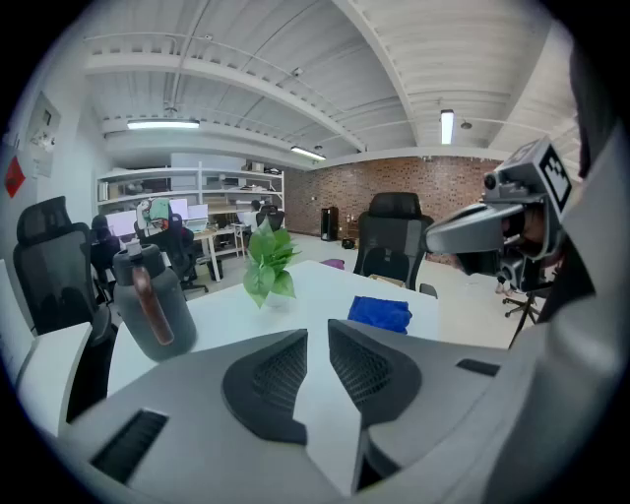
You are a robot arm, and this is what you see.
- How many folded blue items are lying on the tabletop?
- There is one folded blue item on the tabletop.
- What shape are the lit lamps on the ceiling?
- Long and straight, like bars
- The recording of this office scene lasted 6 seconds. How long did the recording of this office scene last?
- 6 seconds
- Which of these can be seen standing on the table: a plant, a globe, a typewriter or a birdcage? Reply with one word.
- Plant
- Guess how far the cloth at <380, 311> is from the lens.
- about 366mm
